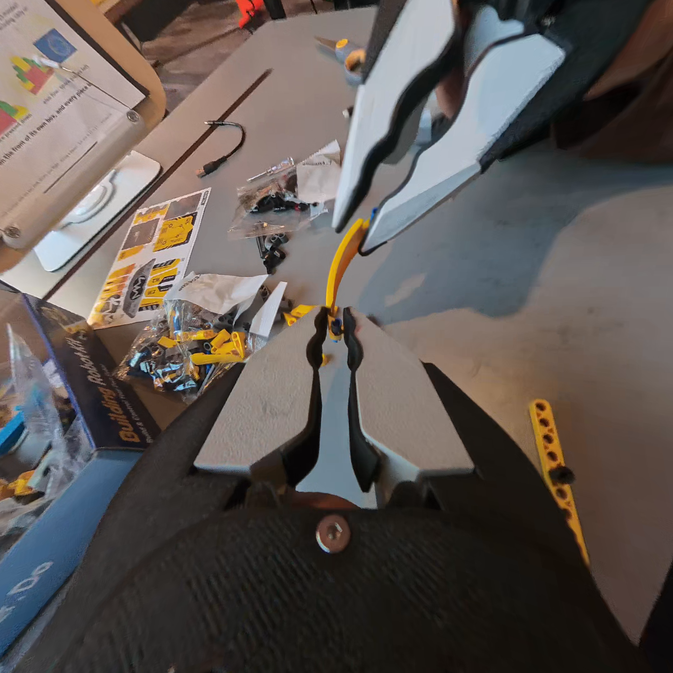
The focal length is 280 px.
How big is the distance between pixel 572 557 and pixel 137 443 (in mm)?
228

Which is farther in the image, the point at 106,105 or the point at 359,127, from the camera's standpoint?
the point at 106,105

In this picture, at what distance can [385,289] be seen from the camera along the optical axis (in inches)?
8.58

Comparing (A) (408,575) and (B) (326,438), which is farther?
(B) (326,438)

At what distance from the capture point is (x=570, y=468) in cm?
14.0

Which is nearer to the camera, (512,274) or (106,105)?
(512,274)

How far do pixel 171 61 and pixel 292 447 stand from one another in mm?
4366

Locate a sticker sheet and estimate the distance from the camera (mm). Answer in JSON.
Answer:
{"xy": [153, 255], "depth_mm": 341}

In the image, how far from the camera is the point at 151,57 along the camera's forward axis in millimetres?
3207

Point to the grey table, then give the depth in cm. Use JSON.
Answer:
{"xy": [510, 327], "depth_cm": 17.7}

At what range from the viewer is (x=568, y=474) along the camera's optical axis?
0.127m

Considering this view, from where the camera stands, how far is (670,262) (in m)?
0.164

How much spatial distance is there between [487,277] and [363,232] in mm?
102

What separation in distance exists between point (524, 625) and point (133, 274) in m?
0.416

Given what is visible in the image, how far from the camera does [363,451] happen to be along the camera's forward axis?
0.071 metres

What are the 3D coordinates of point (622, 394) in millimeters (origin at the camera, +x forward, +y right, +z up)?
(146, 147, -30)

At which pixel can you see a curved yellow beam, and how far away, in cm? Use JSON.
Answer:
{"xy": [337, 269], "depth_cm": 13.5}

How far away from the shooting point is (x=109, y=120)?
0.340 metres

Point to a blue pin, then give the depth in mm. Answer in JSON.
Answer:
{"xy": [337, 324], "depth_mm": 133}

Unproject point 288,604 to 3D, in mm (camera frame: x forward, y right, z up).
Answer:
(42, -7, -40)

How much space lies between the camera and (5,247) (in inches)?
12.29
